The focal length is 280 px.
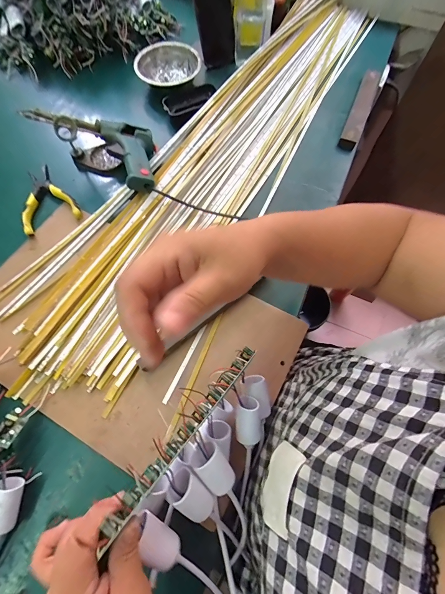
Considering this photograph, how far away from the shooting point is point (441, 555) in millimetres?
155

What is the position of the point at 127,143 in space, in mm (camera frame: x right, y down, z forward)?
(-151, -242, 442)

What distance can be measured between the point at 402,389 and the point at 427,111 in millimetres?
760

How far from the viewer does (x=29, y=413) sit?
1.126ft

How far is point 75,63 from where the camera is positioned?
0.565 meters

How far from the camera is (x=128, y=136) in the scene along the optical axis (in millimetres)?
447

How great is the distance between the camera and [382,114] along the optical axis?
69.4cm

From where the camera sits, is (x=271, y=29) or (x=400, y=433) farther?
(x=271, y=29)

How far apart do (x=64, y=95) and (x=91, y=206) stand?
0.293 metres

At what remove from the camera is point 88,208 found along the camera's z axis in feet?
1.488

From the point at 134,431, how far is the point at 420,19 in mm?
815

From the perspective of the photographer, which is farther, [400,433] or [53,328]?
[53,328]

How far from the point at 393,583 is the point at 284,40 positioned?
76.6cm

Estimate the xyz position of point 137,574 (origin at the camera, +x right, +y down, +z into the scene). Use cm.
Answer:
(-6.3, 20.6, 20.7)

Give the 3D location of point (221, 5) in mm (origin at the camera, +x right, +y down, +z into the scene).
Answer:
(-1, -541, 518)

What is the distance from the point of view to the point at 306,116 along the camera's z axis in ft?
1.694

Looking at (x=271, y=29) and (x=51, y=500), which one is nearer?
(x=51, y=500)

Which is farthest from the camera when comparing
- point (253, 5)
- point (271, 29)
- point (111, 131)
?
point (271, 29)

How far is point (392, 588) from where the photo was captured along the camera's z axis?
0.522 feet

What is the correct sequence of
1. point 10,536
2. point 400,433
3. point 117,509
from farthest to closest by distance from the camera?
point 10,536 → point 117,509 → point 400,433

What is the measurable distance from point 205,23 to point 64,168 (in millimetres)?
377

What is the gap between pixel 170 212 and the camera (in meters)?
0.431

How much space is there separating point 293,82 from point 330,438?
604 millimetres
